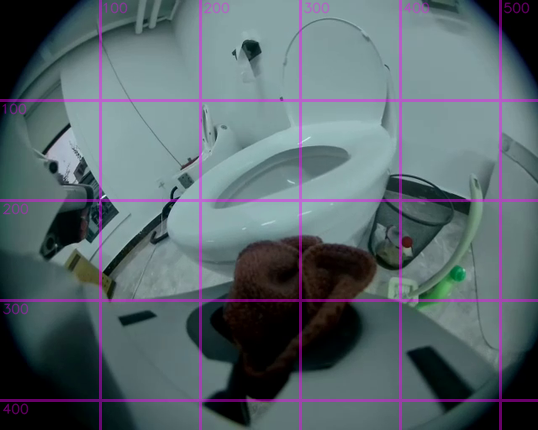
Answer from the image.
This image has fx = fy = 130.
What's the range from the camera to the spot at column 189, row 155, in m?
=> around 1.354 metres
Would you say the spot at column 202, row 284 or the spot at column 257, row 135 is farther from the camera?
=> the spot at column 257, row 135
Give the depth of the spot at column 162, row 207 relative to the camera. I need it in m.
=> around 1.321 metres
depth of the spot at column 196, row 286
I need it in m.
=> around 0.537 metres
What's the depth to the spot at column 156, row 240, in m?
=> around 0.959 metres
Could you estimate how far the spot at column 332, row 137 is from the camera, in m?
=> around 0.290 metres
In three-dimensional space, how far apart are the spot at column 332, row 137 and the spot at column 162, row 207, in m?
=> around 1.890 metres
